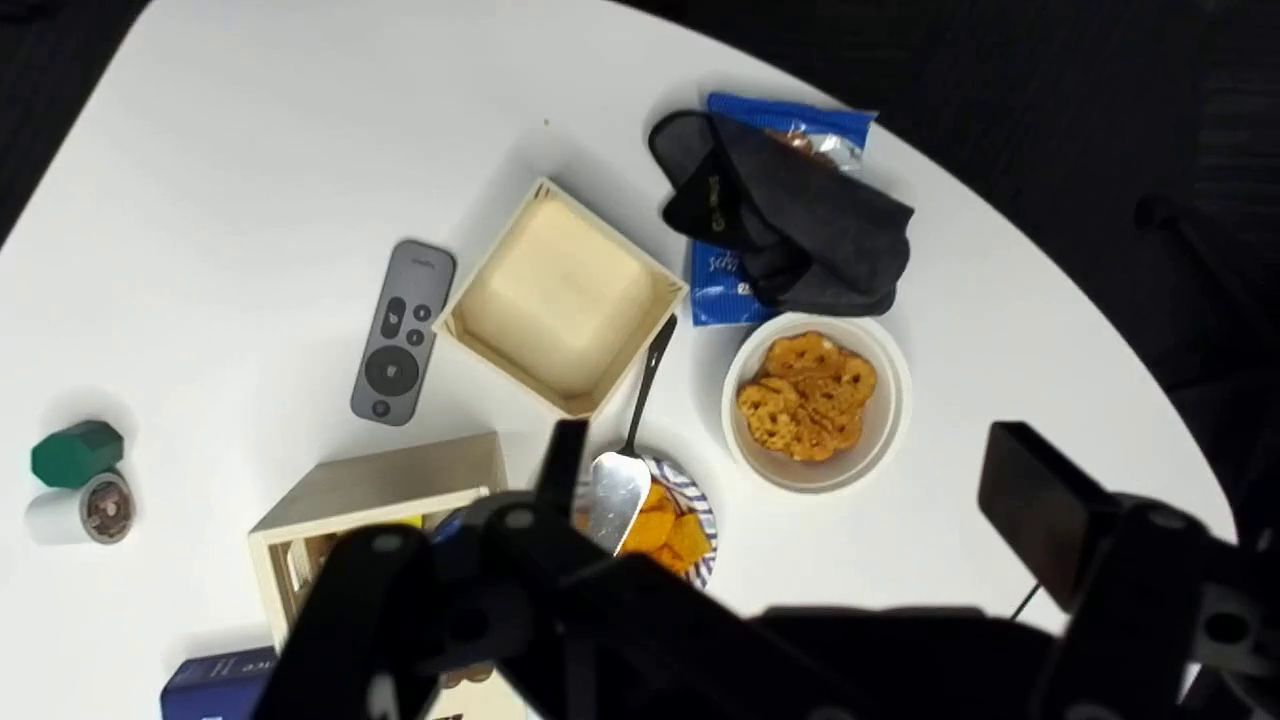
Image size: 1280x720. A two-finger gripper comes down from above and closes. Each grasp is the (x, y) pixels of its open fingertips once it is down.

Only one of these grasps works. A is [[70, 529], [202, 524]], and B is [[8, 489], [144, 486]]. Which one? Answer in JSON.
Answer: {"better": "B", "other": "finger_hits_object"}

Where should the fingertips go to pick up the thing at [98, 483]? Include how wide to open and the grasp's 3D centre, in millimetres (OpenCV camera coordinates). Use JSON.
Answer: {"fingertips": [[20, 490], [127, 479]], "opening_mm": 69, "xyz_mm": [-403, 86, 520]}

